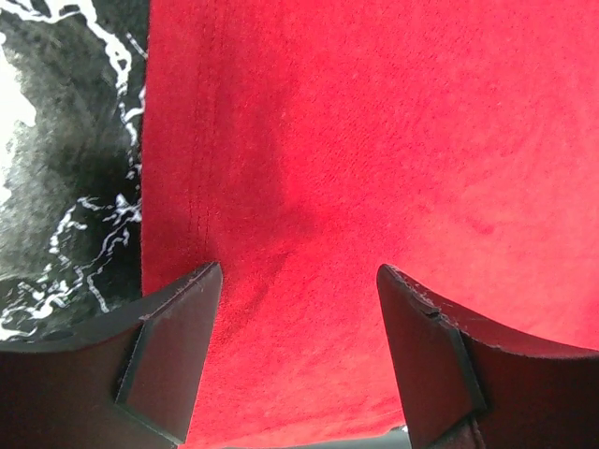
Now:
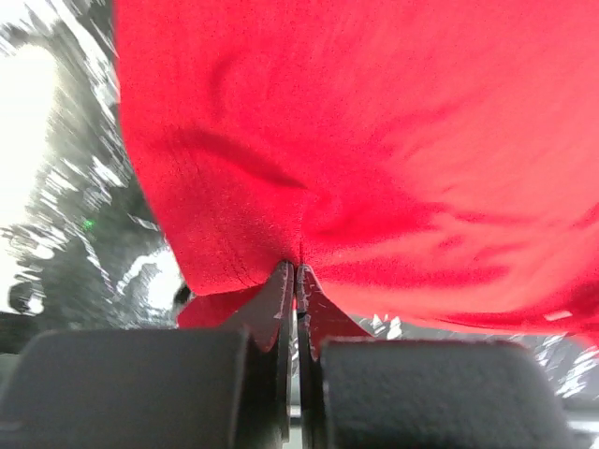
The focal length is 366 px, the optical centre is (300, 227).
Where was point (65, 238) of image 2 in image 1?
[70, 290]
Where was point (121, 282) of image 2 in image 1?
hidden
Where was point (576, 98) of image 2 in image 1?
out of view
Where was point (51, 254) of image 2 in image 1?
[50, 312]
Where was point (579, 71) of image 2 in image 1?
out of view
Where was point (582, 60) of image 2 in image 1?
out of view
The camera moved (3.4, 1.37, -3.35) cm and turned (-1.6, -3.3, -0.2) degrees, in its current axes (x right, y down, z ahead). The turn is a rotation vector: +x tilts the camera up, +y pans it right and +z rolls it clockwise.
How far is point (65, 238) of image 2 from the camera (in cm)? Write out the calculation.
Same point in image 1: (70, 290)
Lens distortion: small
With the camera's turn undone = (70, 290) rotated by (1.6, 3.3, 0.2) degrees = (99, 277)
Disparity in y = 277 − 238 = 39 px
Pixels from centre = 277 − 227 = 50 px
Depth = (focal length × move down − pixels from centre × move ahead) ÷ disparity = (366 × 1.37 − 50 × (-3.35)) ÷ 39 = (501.42 − (-167.5)) ÷ 39 = 668.92 ÷ 39 = 17.2 cm
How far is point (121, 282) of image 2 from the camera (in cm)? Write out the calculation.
Same point in image 1: hidden, so can't triangulate
Estimated depth ≈ 18.4 cm
